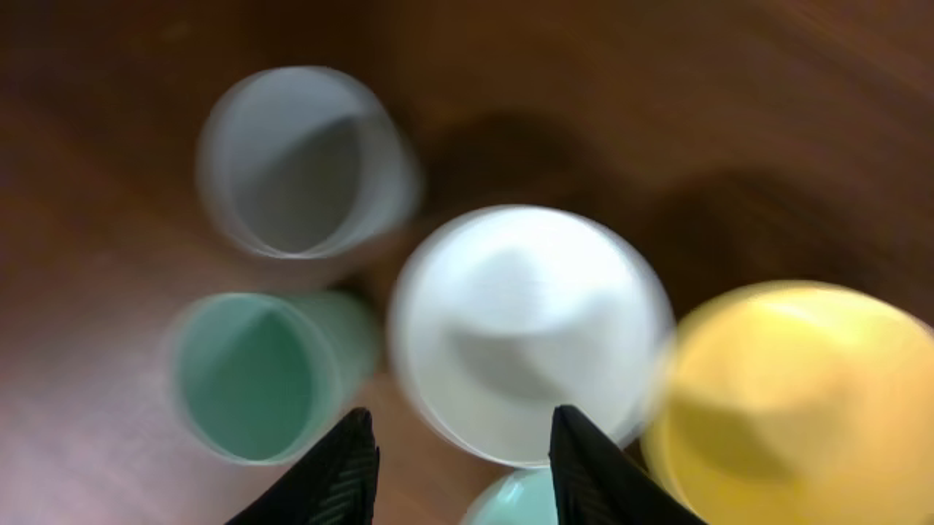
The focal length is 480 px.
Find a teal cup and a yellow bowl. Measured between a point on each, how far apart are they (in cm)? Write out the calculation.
Teal cup: pixel (273, 359), depth ≈ 25.6 cm
Yellow bowl: pixel (790, 438), depth ≈ 23.4 cm
Gap in the image plane ≈ 26.8 cm
Depth gap = 25.6 - 23.4 = 2.2 cm
Distance = sqrt(gap in the image plane^2 + depth gap^2) = sqrt(26.8^2 + 2.2^2) = 26.9 cm
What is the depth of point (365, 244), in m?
0.28
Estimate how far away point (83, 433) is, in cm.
33.0
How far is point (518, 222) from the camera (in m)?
0.22
